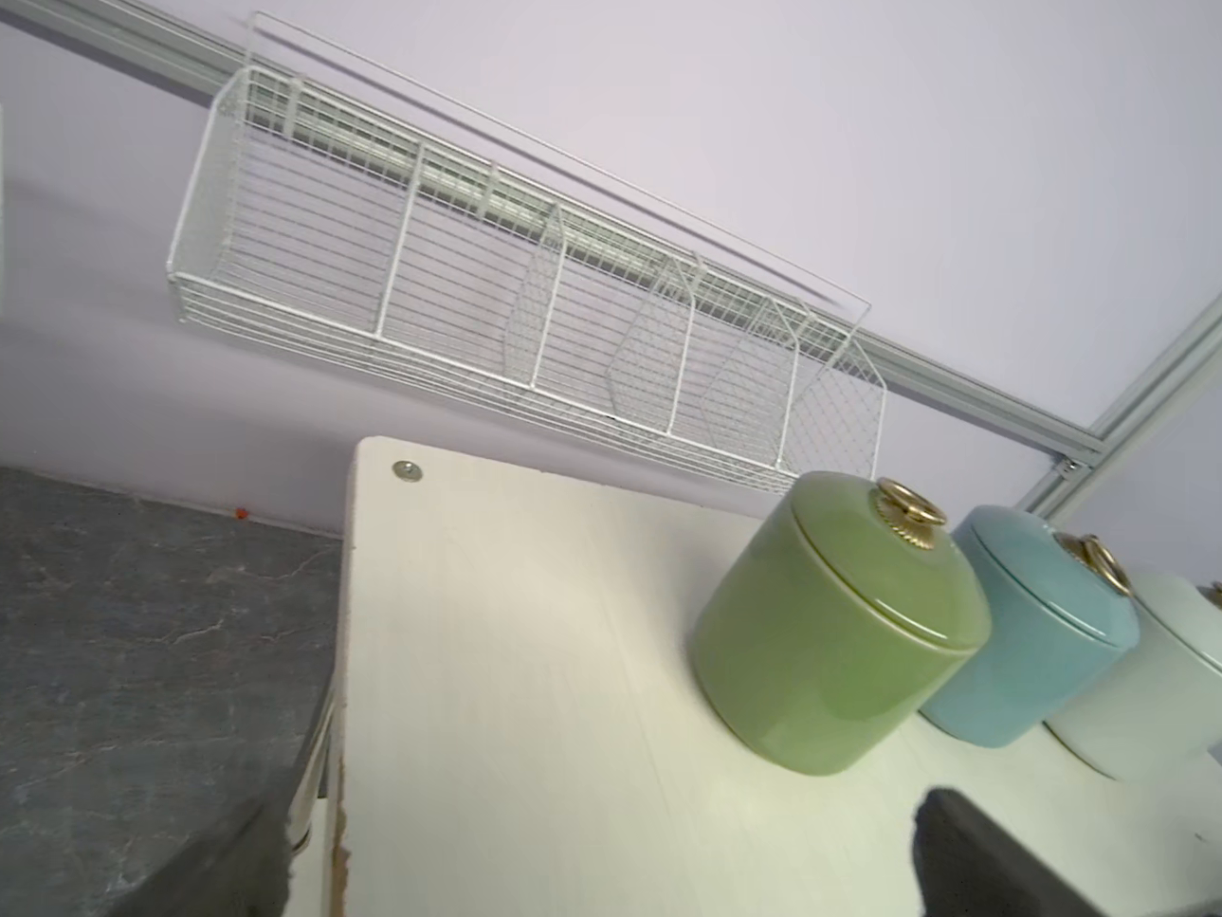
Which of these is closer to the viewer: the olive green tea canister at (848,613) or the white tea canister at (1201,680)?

The olive green tea canister.

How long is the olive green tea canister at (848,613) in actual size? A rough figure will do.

4 inches.

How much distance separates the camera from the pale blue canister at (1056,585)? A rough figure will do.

10 inches.

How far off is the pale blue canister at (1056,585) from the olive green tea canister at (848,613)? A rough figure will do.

5 inches.

